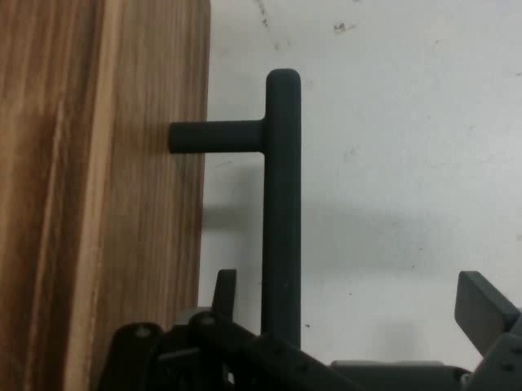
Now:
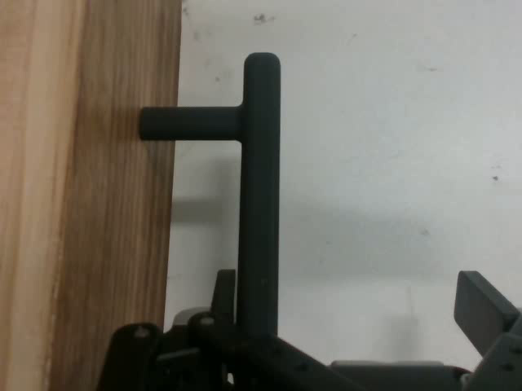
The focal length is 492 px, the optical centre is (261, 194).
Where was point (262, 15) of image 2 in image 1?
[343, 24]
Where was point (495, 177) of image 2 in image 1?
out of view
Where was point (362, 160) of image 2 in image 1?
[452, 166]
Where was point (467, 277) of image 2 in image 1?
on the gripper
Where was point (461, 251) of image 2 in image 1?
out of view
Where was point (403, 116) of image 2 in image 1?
[492, 121]
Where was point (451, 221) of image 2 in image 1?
out of view
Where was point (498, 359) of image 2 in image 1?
on the gripper
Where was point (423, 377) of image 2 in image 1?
on the gripper
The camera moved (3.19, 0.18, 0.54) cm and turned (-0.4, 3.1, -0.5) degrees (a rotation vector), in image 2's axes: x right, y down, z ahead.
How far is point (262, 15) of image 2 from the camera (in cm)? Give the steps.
In image 1: (343, 24)
Lens distortion: small
With the camera's turn undone = (343, 24) rotated by (0.4, -3.1, 0.5) degrees = (318, 22)
Disparity in x = 318 - 262 = 56 px
Pixels from centre = 318 - 261 = 57 px
Depth = (focal length × move right - pixels from centre × move ahead) / disparity = (492 × 3.19 - 57 × 0.54) / 56 = (1569.48 - 30.78) / 56 = 1538.7 / 56 = 27.5 cm
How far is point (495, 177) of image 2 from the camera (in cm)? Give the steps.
In image 1: out of view, so can't triangulate
Estimated depth ≈ 24.5 cm
